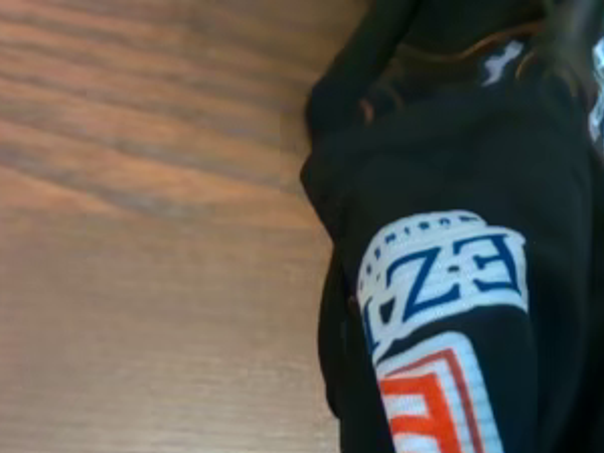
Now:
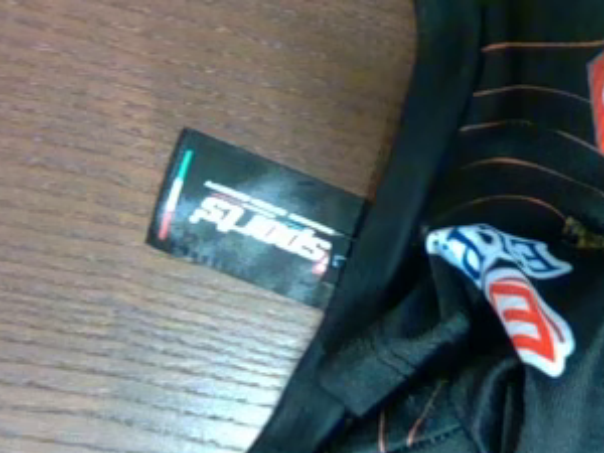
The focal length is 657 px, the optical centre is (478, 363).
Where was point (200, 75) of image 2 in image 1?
[47, 338]
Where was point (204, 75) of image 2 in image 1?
[49, 337]
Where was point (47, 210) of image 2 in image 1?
out of view
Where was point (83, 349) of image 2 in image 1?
out of view
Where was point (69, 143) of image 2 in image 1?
out of view
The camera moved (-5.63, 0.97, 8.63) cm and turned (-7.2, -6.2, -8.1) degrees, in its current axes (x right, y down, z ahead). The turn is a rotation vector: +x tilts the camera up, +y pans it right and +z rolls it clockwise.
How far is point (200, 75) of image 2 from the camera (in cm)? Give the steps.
Match in image 1: (47, 338)
Lens distortion: small
Without the rotation = (47, 338) rotated by (7.2, 6.2, 8.1) degrees = (149, 205)
Parallax in y = 205 - 75 = 130 px
Pixels from centre = 205 - 363 = -158 px
Depth = (focal length * move down - pixels from centre * move ahead) / parallax = (657 * 0.97 - (-158) * 8.63) / 130 = (637.29 - (-1363.54)) / 130 = 2000.83 / 130 = 15.4 cm
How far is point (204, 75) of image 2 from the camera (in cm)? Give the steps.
Match in image 1: (49, 337)
Lens distortion: small
Without the rotation = (49, 337) rotated by (7.2, 6.2, 8.1) degrees = (150, 205)
Parallax in y = 205 - 75 = 130 px
Pixels from centre = 205 - 363 = -158 px
Depth = (focal length * move down - pixels from centre * move ahead) / parallax = (657 * 0.97 - (-158) * 8.63) / 130 = (637.29 - (-1363.54)) / 130 = 2000.83 / 130 = 15.4 cm
